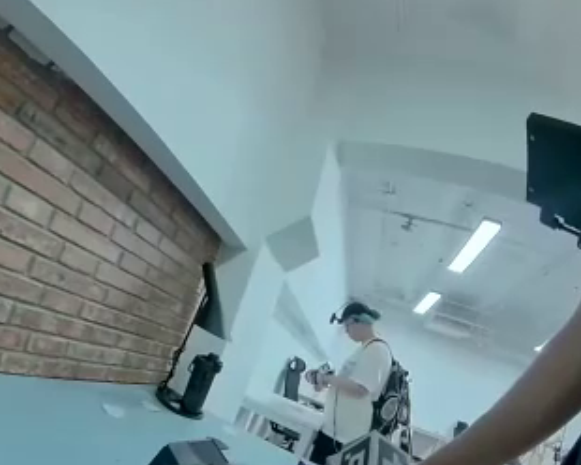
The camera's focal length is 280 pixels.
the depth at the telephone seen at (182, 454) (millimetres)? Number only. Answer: 269
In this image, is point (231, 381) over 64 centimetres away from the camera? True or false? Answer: True.
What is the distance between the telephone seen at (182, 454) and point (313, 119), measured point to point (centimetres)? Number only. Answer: 164.2
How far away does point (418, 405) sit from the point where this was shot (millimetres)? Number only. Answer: 5179
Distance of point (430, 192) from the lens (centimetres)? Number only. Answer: 332.6
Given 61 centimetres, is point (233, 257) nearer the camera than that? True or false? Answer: False.
